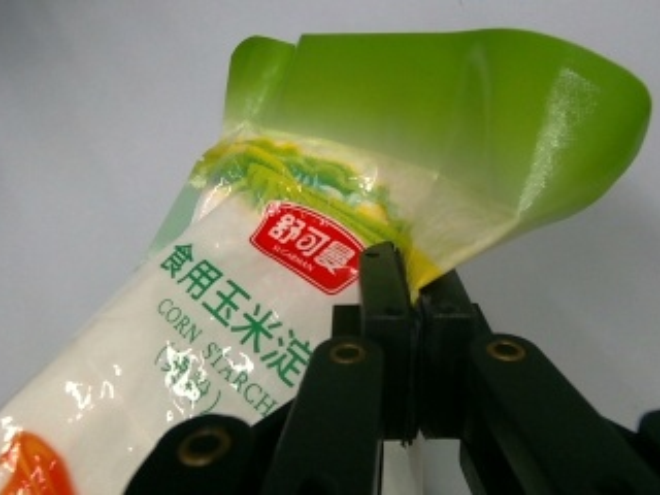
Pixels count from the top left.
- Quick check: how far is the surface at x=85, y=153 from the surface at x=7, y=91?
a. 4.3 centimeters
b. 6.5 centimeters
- b.
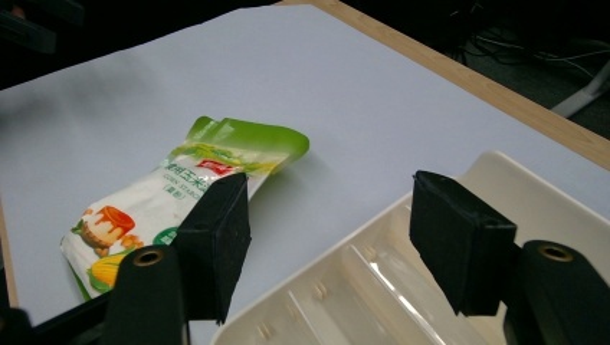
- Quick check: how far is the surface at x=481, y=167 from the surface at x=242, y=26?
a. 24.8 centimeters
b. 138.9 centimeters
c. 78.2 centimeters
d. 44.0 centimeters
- d.
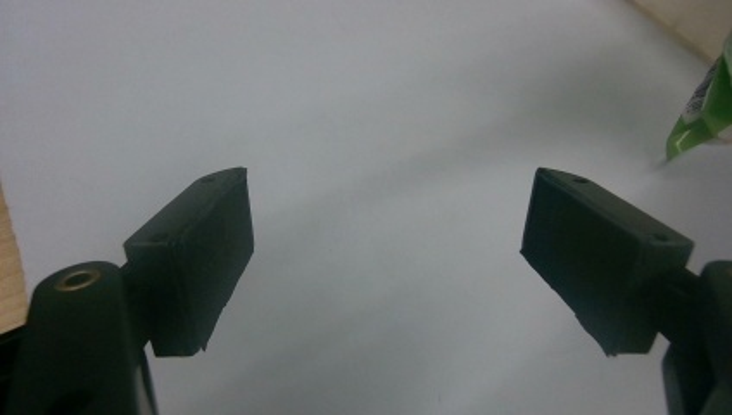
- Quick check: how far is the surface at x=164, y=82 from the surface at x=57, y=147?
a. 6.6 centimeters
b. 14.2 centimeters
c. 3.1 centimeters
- a.
